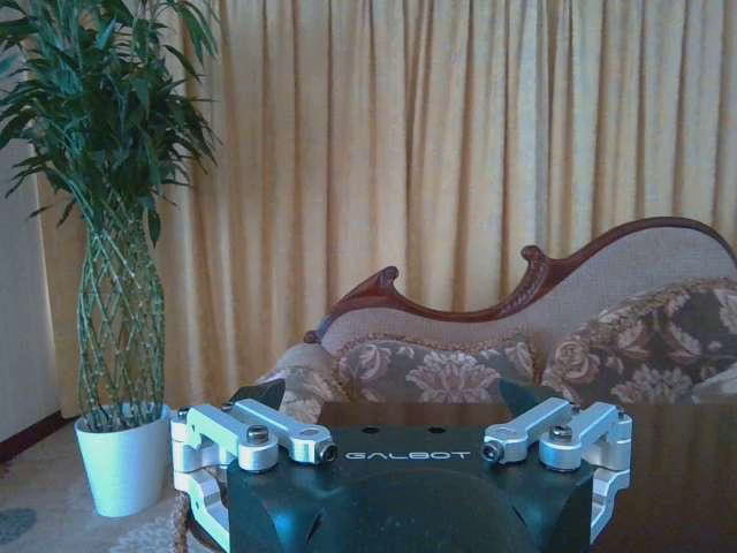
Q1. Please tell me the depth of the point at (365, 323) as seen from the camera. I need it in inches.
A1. Roughly 68.3 inches

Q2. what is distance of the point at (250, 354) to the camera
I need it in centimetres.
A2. Roughly 237.5 centimetres

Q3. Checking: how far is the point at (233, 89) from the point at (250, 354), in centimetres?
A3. Roughly 133.7 centimetres

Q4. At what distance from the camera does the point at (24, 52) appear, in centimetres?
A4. Roughly 149.2 centimetres

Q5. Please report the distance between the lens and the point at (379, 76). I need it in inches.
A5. Roughly 87.1 inches

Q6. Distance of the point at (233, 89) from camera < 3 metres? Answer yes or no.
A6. Yes

